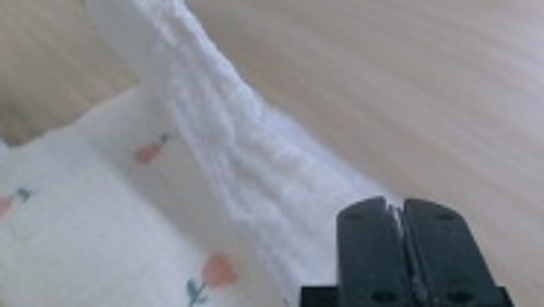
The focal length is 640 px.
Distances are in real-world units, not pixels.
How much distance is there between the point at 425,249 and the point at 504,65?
10.02 inches

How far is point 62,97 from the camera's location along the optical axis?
407 millimetres

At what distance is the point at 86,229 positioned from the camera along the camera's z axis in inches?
11.80

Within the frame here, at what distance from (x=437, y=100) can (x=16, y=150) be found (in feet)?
0.764

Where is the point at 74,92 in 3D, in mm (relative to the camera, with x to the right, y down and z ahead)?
(-120, -37, 409)

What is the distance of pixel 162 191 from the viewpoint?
30.2 cm

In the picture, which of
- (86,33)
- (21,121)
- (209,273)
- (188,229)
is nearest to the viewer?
(209,273)

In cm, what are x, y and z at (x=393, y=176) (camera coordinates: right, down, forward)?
(5.4, 1.0, 27.5)

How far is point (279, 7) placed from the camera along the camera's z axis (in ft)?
1.414

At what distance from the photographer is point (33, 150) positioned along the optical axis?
36.6 centimetres

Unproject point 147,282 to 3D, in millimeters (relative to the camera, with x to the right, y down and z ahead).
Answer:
(-50, 53, 262)

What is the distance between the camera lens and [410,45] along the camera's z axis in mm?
355

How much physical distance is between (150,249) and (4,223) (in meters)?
0.090

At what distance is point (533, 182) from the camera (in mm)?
250

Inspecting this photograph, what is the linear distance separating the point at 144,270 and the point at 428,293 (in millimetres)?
205

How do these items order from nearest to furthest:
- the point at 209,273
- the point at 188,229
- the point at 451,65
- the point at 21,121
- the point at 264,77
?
the point at 209,273 → the point at 188,229 → the point at 451,65 → the point at 264,77 → the point at 21,121

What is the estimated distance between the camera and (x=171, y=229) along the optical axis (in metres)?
0.281

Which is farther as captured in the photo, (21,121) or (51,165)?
(21,121)

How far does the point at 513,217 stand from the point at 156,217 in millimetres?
154

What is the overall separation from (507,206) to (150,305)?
14.7cm

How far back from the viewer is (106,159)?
1.107 ft

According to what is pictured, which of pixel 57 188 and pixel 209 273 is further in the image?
pixel 57 188
